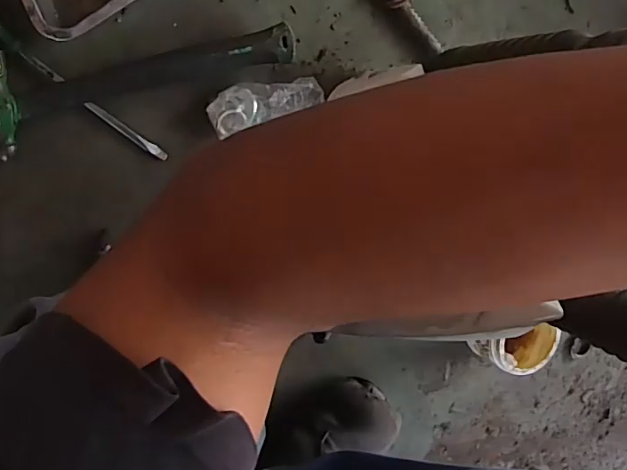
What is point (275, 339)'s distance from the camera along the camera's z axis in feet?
0.557

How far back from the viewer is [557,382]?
804 mm

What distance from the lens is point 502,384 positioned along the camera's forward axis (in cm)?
77.2

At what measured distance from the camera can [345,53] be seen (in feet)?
1.989

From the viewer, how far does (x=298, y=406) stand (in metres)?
0.651
